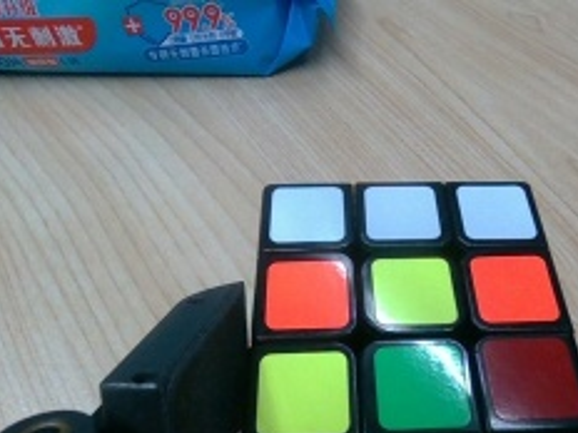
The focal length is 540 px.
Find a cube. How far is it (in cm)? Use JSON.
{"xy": [412, 292], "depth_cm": 8.9}
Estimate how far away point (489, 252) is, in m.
0.093
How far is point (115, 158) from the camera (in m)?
0.196
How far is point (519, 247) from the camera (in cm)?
9.3
